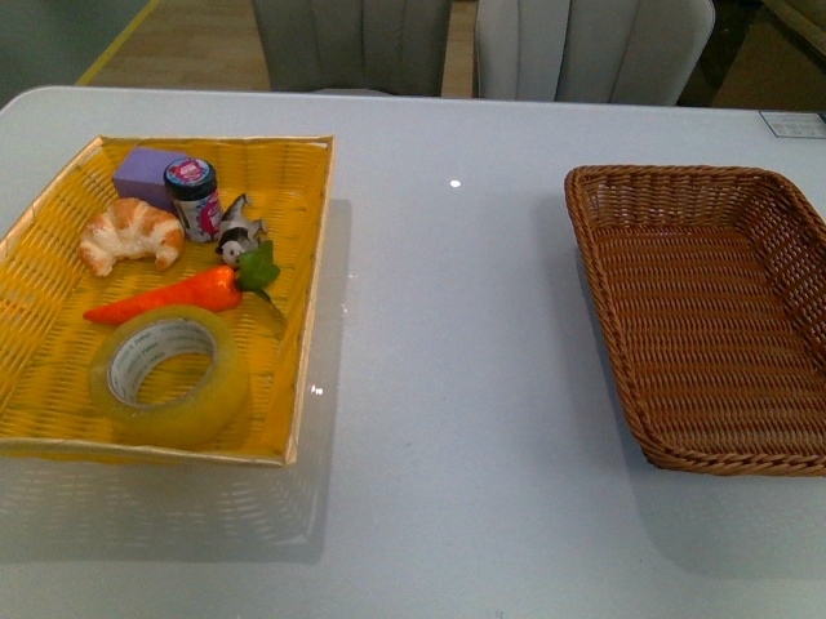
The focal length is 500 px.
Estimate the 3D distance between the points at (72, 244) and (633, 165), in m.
0.61
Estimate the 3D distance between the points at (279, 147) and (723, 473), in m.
0.55
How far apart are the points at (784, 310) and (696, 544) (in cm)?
26.7
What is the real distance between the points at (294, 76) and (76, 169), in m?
0.90
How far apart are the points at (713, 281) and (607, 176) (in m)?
0.16
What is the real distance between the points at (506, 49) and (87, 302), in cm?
87.1
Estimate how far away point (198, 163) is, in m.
0.52
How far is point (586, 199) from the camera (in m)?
0.55
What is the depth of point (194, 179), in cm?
50.5
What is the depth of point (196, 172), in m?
0.51
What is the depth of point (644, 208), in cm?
57.9
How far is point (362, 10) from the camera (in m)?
1.29
